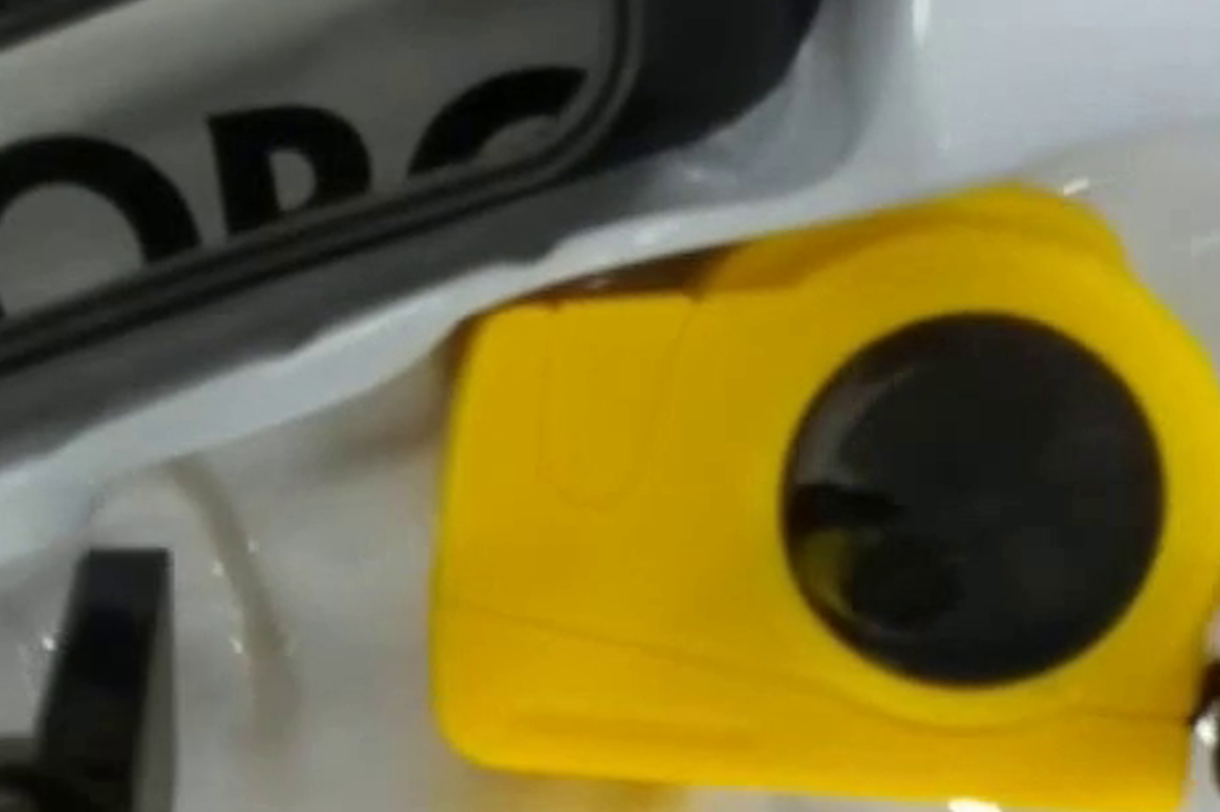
Which direction, left or right, would a camera pan that heads away from the black disc near column 972, row 487?
Answer:
Left.
One statement says the yellow toy tape measure near column 842, row 466 is right of the image centre; another says it is left. Which should be rejected, the first or the second?
Answer:
The second.
If a printed copy of the photo were rotated by 180 degrees once, where would the yellow toy tape measure near column 842, row 466 be, left or right?
Answer:
Left.
Sweeping sideways from the photo's centre, which direction gets you to the black disc near column 972, row 487 before you hit the edge, right or left?
Answer:
Right.
